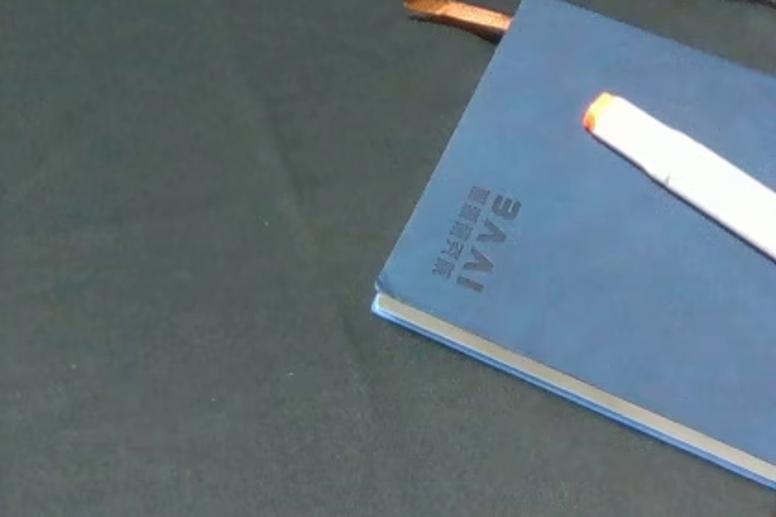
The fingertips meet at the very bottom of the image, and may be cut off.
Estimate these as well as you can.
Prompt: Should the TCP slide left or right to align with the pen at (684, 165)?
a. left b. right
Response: b

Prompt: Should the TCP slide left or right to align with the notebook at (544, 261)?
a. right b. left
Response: a

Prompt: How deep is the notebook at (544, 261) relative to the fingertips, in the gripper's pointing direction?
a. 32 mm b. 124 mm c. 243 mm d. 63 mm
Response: c

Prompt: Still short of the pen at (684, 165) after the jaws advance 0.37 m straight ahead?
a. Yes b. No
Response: b

